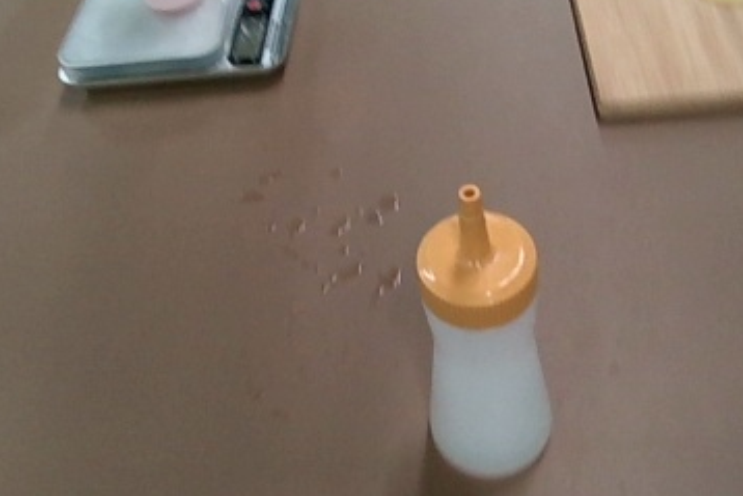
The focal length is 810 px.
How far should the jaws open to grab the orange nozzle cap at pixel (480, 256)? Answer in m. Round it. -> Approximately 0.06 m.
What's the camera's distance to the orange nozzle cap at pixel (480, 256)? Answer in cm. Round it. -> About 34 cm.
